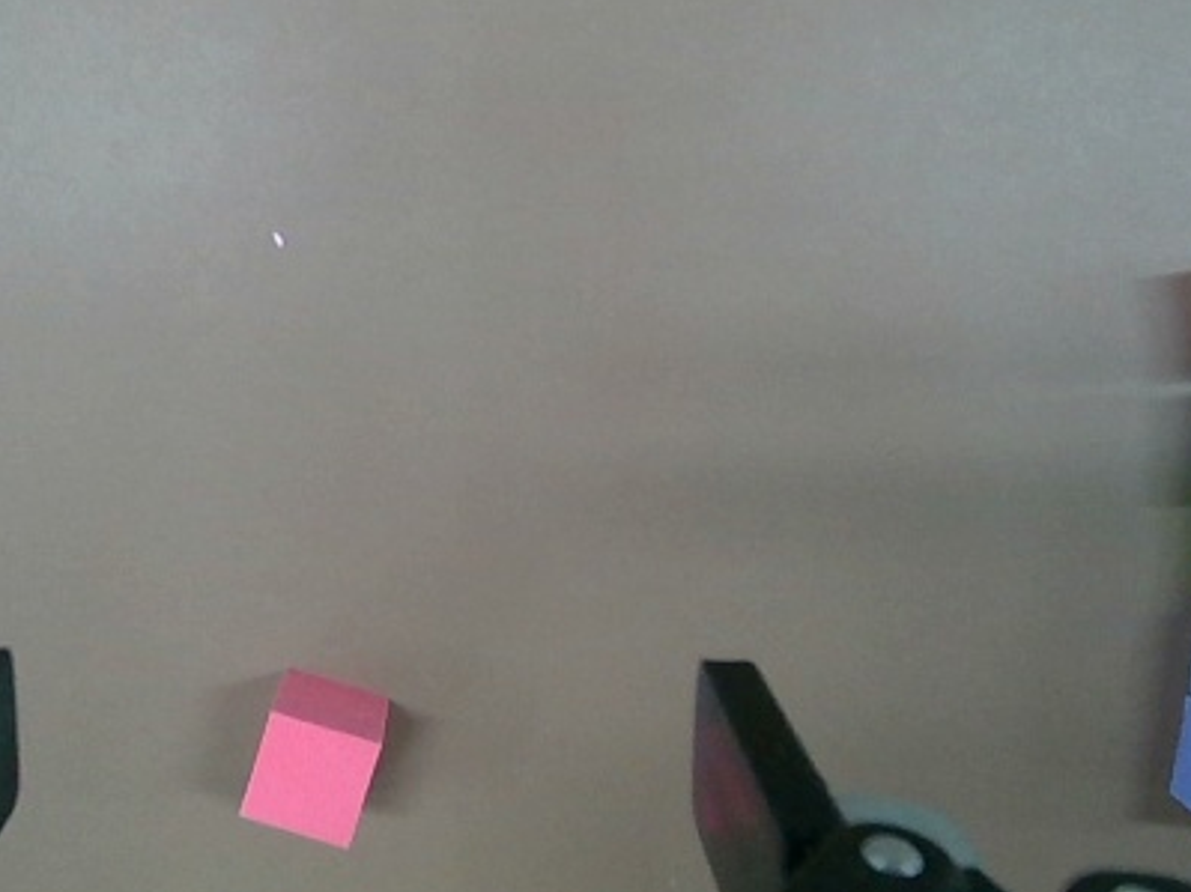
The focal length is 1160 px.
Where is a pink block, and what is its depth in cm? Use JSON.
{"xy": [323, 732], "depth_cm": 59.1}
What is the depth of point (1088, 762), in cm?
64.9
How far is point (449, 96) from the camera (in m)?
0.632
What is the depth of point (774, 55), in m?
0.629
